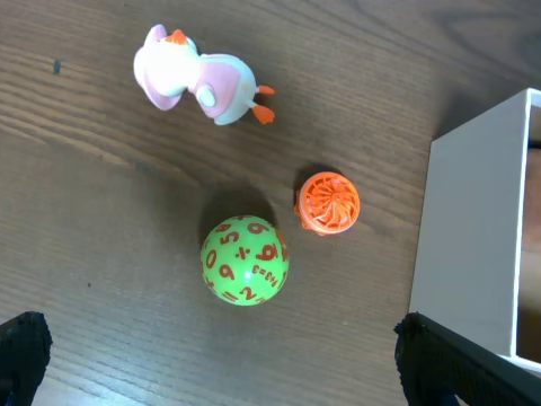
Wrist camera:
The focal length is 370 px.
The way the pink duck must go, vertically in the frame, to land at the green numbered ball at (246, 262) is down.
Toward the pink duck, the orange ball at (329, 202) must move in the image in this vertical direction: up.
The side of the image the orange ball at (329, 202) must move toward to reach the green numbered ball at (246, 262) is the left.
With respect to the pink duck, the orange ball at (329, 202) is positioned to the right in the frame.
